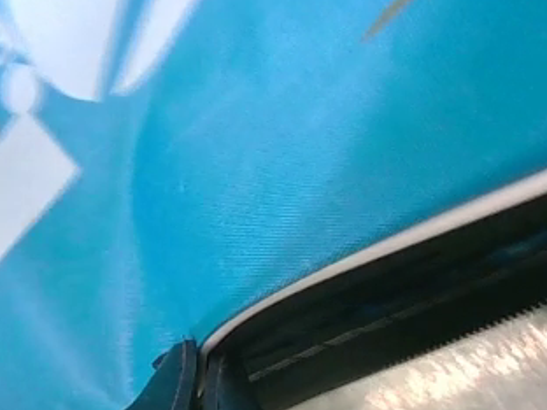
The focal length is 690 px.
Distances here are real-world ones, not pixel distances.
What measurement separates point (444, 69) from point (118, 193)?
0.088 metres

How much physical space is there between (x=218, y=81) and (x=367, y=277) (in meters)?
0.058

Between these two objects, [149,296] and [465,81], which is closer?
[465,81]

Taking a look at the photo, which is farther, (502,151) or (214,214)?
(214,214)

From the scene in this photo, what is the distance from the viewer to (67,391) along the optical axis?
191 millimetres

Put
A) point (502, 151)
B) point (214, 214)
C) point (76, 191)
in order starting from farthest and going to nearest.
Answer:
1. point (76, 191)
2. point (214, 214)
3. point (502, 151)

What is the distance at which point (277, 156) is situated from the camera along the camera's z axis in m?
0.153

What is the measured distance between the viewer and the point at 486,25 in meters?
0.132

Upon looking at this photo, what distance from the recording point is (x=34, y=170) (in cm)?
19.1

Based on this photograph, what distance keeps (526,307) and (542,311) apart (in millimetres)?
21

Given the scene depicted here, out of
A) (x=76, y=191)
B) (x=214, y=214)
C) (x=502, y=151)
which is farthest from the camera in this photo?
(x=76, y=191)

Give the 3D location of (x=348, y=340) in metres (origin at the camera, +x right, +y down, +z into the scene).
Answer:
(0.016, 0.030, 0.149)

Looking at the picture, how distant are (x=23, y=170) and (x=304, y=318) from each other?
0.319 feet

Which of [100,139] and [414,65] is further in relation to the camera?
[100,139]

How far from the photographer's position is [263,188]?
6.09 inches

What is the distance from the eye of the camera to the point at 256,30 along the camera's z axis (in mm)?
156

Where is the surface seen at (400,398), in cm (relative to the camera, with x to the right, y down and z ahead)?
(3.5, 5.3, 18.7)

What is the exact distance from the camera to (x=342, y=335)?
0.484 feet

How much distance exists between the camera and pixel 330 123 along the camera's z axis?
0.147 metres

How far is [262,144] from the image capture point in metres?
0.156

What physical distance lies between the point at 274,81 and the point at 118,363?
0.278 feet

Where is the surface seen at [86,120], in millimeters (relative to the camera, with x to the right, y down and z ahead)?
(-49, -22, 181)

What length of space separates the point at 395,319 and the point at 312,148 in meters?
0.040
